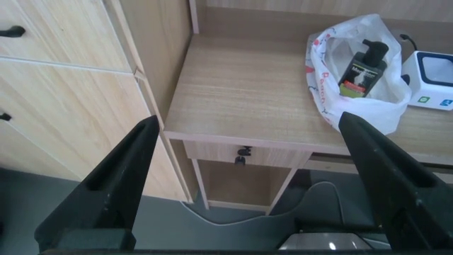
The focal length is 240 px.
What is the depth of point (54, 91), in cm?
48.8
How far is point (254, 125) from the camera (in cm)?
48.0
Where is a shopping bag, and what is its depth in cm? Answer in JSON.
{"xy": [330, 100], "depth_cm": 42.7}
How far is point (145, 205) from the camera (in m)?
1.099
